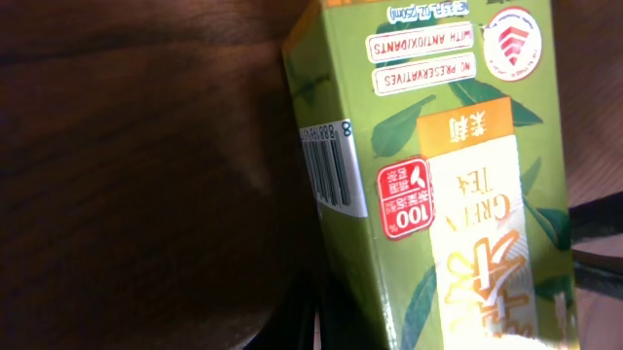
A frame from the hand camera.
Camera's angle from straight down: 26 deg
